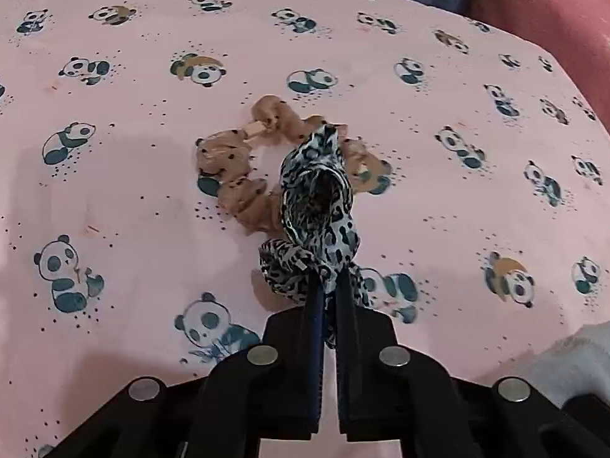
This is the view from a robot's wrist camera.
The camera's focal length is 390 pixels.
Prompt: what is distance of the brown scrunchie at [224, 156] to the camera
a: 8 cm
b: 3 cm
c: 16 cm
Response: c: 16 cm

